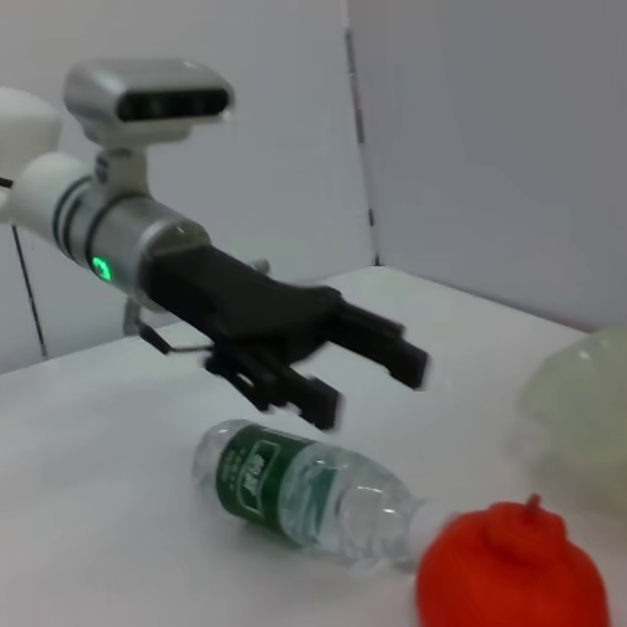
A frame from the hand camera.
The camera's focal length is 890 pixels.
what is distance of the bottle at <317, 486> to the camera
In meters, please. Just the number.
0.493
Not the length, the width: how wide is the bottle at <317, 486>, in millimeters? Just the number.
61
